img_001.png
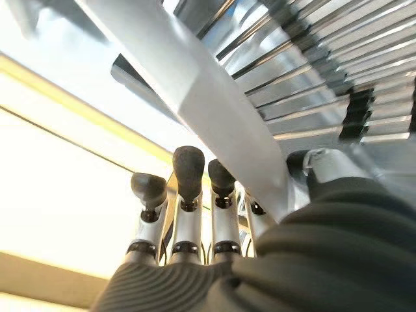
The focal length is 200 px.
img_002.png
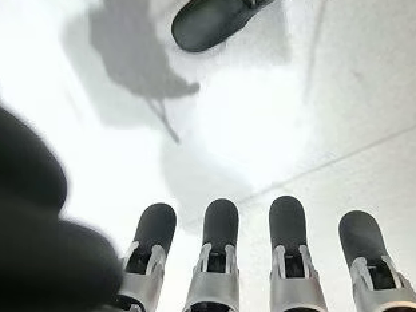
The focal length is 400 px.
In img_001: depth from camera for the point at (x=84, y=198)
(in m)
0.371
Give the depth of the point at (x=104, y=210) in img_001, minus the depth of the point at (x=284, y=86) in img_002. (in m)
-0.117
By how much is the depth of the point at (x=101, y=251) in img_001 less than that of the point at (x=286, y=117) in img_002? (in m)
0.124
